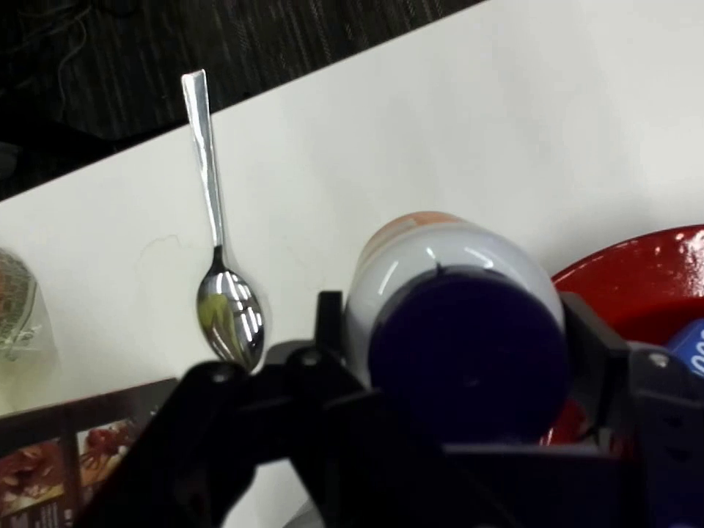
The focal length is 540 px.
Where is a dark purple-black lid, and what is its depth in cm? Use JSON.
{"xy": [466, 354], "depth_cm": 14.1}
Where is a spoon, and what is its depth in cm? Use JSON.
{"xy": [229, 310], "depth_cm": 33.8}
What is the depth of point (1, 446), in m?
0.257
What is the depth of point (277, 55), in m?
1.188
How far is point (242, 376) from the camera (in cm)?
11.5
